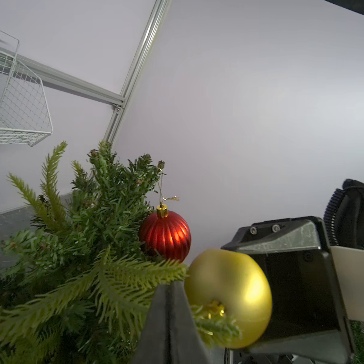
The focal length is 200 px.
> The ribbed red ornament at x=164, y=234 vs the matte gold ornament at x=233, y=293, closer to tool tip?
The matte gold ornament
